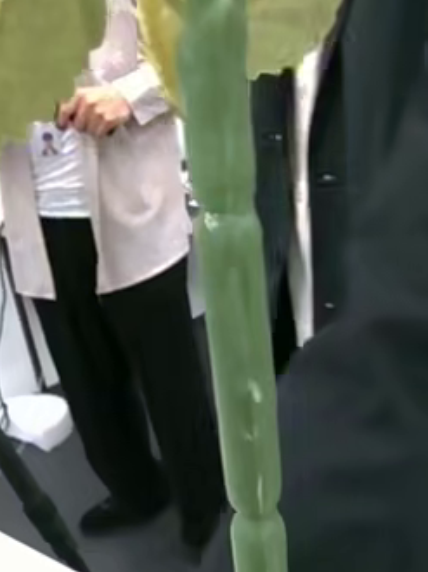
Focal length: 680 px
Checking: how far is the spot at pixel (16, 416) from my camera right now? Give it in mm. 2468 mm
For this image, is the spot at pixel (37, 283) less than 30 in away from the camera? nope
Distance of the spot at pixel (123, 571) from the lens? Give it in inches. 66.3 in
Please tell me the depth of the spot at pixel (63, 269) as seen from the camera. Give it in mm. 1572 mm
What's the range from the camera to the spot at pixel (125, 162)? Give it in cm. 139.7 cm
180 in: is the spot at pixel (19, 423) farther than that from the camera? nope
